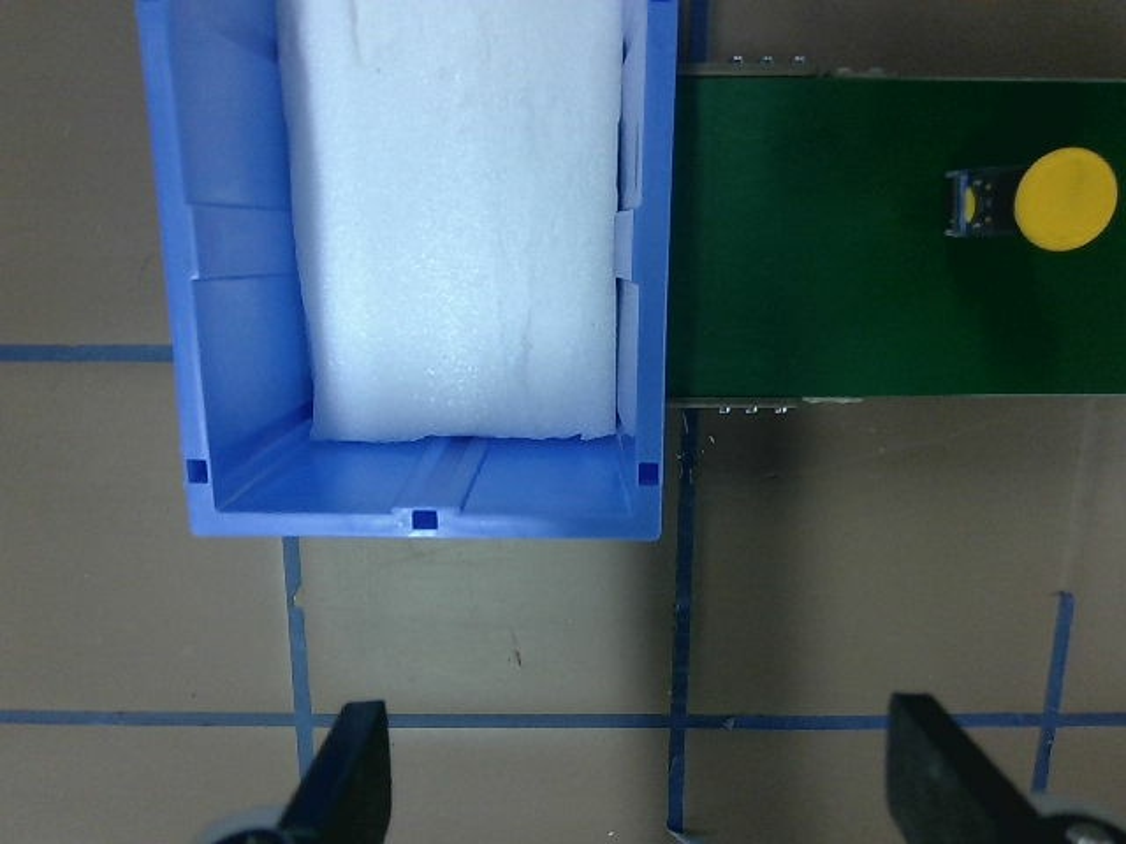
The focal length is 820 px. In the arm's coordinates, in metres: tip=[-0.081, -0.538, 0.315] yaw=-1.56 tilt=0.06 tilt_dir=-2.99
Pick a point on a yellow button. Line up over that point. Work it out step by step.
Yellow button: at (1068, 192)
Going straight down, the gripper lands at: (589, 437)
Offset right in the picture ≈ 0.187 m
Offset up in the picture ≈ 0.114 m
Picture right, in the arm's axes = (cos(yaw), sin(yaw)) = (cos(-1.56), sin(-1.56)) = (0.011, -1.000)
Picture up, in the arm's axes = (-sin(yaw), cos(yaw)) = (1.000, 0.011)
Move = offset right × picture right + offset up × picture up = 0.187 × (0.011, -1.000) + 0.114 × (1.000, 0.011) = (0.116, -0.186) m
Goal = tip + move = (-0.081, -0.538) + (0.116, -0.186) = (0.035, -0.724) m
Distance to move = √(0.116² + (-0.186)²) = 0.219 m
Lined up to begin with (within 0.02 m)? 0.219 ≥ 0.02, so no
